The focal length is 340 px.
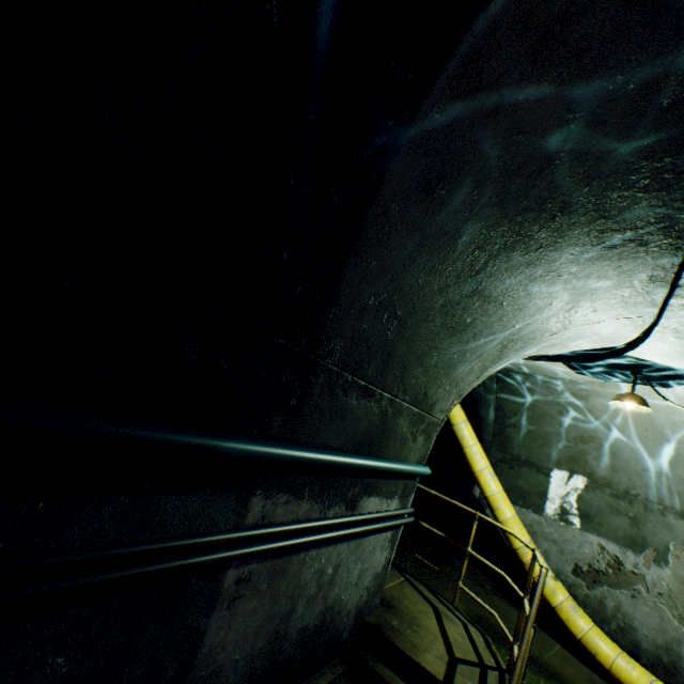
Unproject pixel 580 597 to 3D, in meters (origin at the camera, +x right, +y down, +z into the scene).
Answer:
(4.32, 4.63, 6.18)

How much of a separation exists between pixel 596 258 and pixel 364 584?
3676mm

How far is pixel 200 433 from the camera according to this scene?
157cm

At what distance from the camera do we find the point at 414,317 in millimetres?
2598

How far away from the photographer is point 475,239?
2234 millimetres

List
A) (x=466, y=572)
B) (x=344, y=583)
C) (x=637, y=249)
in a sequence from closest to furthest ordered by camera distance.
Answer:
(x=637, y=249), (x=344, y=583), (x=466, y=572)

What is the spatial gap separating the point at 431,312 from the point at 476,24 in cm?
171

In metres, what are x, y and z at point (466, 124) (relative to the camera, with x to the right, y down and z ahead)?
(0.58, -1.01, 1.58)

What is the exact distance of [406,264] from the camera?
216 centimetres

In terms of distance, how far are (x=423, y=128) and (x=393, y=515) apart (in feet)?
11.3

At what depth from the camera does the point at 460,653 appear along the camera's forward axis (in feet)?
11.8

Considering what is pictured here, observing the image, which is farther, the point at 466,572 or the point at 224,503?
the point at 466,572

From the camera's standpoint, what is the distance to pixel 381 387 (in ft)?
9.33

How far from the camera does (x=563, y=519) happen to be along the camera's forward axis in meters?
6.76

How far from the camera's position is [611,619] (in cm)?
577

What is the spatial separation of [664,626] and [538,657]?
6.39 ft

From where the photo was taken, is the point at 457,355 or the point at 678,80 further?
the point at 457,355

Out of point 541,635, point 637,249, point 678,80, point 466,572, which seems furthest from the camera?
point 466,572

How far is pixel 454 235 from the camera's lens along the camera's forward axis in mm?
2145

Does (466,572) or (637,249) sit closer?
(637,249)

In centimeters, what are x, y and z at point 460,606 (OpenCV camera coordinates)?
(228, 510, 660)

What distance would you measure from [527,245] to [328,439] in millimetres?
1991

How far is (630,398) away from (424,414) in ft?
9.32
